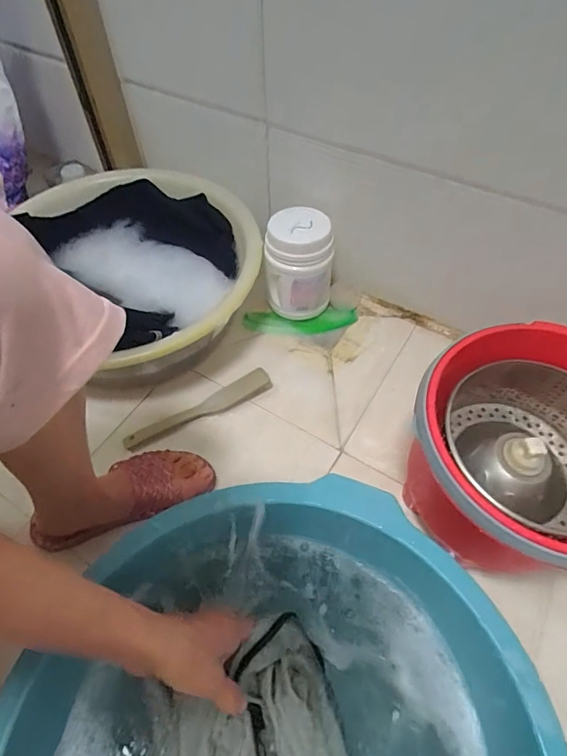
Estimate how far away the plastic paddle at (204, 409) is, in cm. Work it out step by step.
Edges: (124, 448), (269, 376)
True size ≈ 24.4 cm
Apparent size = √((269 - 124)² + (448 - 376)²) = 162 px
Focal length ≈ 440 px
Depth = focal length · true size / apparent size = 440 · 24.4 / 162 = 66.3 cm
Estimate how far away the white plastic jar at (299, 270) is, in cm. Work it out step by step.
Edges: (299, 206), (299, 320)
True size ≈ 19.1 cm
Apparent size = 320 - 206 = 114 px
Depth = focal length · true size / apparent size = 440 · 19.1 / 114 = 73.7 cm
